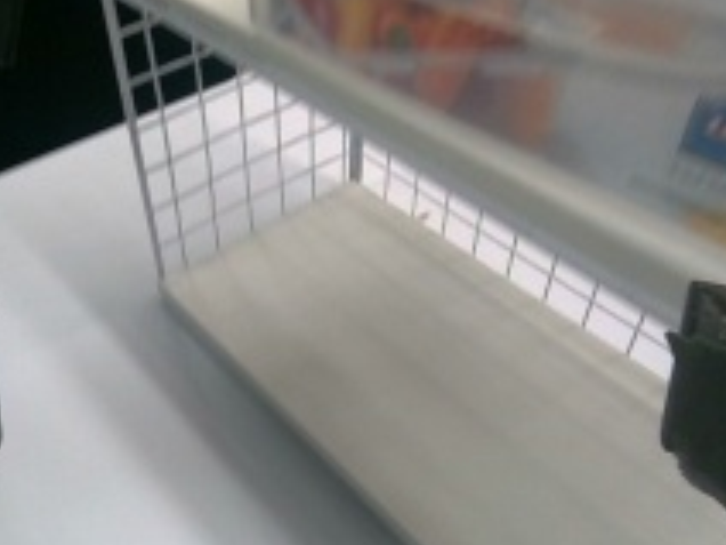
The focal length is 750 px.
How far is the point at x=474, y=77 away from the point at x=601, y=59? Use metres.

0.035 m

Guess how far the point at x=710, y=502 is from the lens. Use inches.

13.3 in

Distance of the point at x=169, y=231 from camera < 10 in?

no

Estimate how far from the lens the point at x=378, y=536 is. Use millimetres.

334 mm

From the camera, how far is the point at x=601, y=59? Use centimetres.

15.9 cm

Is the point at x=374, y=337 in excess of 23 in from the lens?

no

